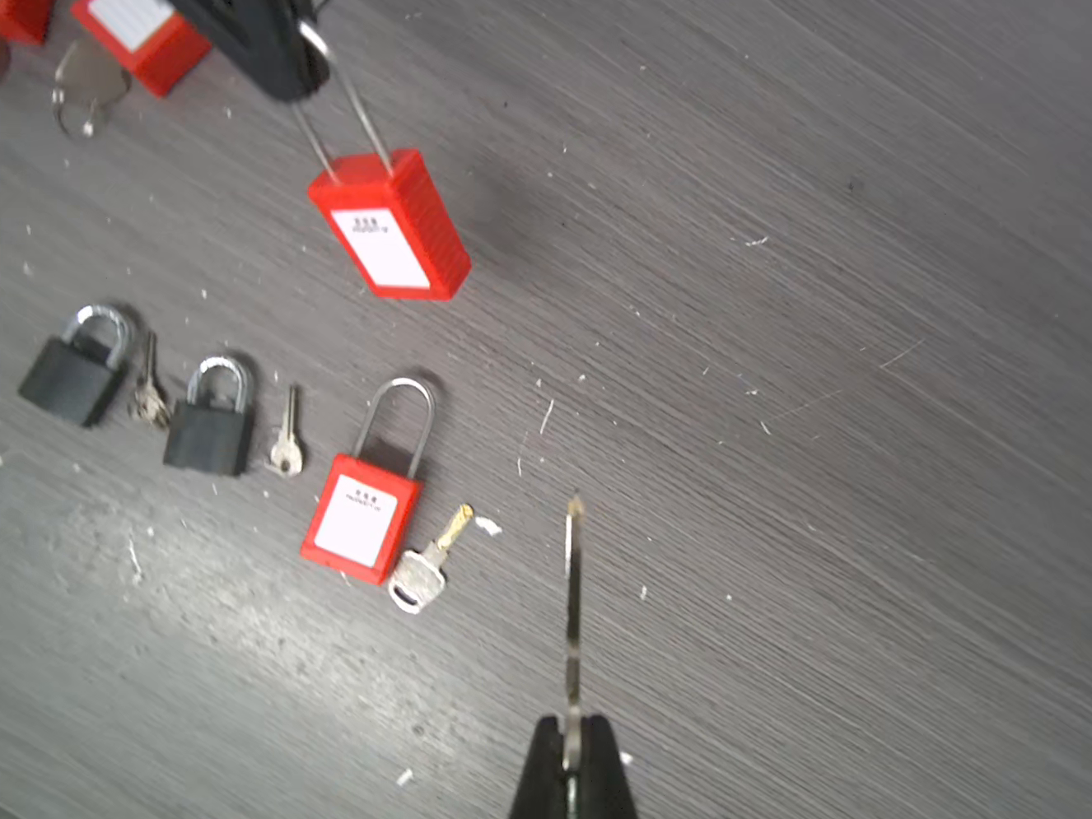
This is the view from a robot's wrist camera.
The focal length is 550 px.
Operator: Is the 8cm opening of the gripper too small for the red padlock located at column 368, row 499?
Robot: No.
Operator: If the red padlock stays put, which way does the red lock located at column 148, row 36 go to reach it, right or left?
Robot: right
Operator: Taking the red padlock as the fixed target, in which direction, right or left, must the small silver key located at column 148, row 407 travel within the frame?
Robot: right
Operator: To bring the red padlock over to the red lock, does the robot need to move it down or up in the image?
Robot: up
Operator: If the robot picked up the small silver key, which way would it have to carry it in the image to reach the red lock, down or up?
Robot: up
